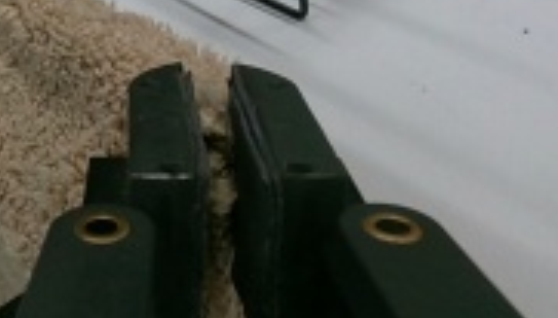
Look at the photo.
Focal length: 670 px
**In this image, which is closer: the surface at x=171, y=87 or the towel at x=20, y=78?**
surface at x=171, y=87

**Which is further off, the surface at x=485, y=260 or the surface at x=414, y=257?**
surface at x=485, y=260

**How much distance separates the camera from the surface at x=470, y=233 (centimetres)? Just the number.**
26.2

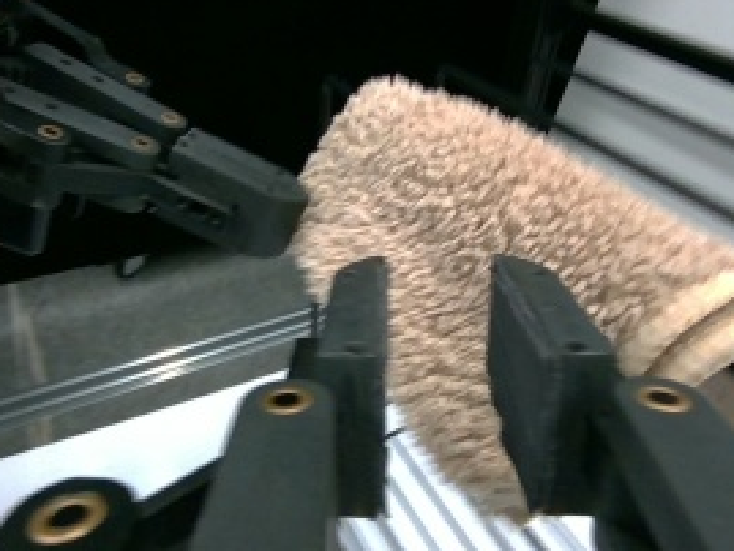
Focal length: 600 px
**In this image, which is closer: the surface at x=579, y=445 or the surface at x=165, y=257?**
surface at x=579, y=445

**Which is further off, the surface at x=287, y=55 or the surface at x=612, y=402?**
surface at x=287, y=55

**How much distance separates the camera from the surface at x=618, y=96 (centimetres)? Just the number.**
144.2

